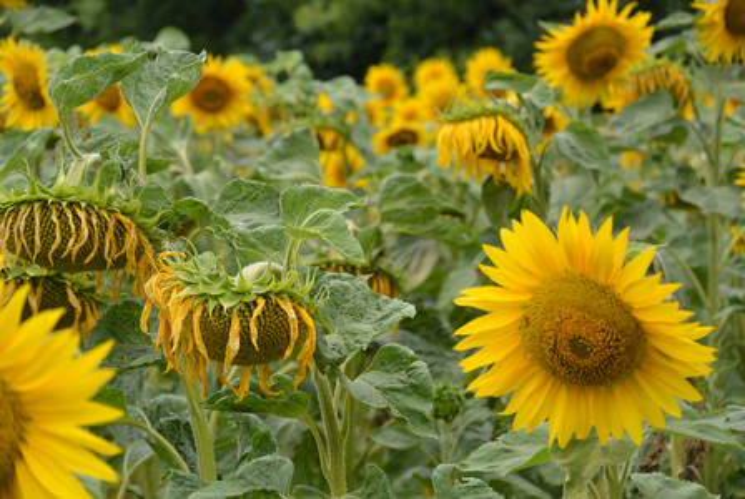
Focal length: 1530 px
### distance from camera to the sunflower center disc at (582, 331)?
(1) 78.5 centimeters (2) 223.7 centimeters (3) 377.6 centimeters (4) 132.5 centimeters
4

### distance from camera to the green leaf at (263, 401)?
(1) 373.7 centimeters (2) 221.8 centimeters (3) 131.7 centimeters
3

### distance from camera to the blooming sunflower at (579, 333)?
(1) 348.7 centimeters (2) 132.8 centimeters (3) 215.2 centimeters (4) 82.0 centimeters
2

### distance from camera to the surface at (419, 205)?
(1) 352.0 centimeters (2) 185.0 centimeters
2

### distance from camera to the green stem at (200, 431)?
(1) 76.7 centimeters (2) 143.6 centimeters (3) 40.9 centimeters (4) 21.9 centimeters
2

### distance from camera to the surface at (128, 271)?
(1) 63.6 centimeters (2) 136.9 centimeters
2

